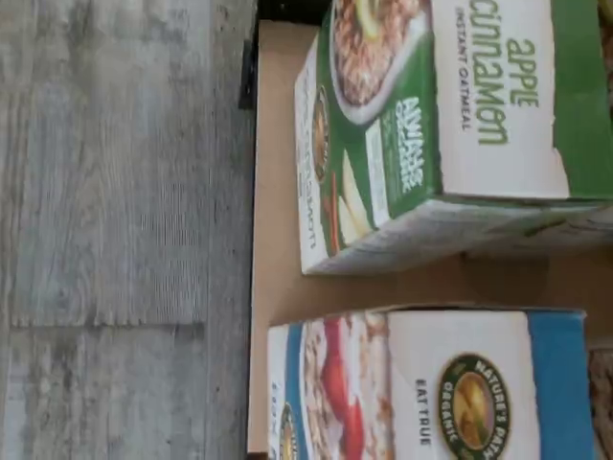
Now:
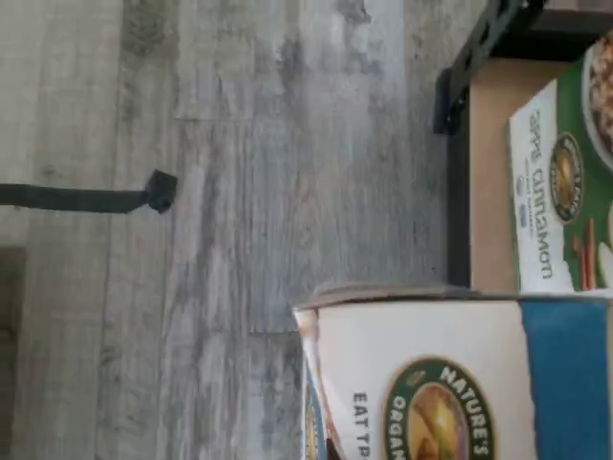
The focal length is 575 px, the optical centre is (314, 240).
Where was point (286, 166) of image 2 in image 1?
[69, 137]
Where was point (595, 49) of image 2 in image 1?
out of view
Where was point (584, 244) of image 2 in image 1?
[330, 202]
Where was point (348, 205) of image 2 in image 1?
[140, 182]
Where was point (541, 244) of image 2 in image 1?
[309, 211]
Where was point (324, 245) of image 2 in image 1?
[109, 226]
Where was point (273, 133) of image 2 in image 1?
[54, 100]
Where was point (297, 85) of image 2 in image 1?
[86, 49]
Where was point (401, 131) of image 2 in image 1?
[204, 106]
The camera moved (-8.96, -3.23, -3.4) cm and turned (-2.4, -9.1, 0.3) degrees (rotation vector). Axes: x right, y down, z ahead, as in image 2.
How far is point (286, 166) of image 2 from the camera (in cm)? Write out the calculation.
Match in image 1: (69, 137)
Lens distortion: small
Without the rotation = (69, 137) rotated by (2.4, 9.1, -0.3) degrees = (169, 119)
Parallax in x = 169 - 286 = -117 px
Pixels from centre = 169 - 314 = -145 px
Depth = (focal length × move right - pixels from centre × move ahead) / parallax = (575 × (-8.96) - (-145) × (-3.4)) / (-117) = (-5152 - 493) / (-117) = -5645 / (-117) = 48.2 cm
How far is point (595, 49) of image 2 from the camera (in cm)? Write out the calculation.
Match in image 1: out of view, so can't triangulate
Estimated depth ≈ 29.2 cm
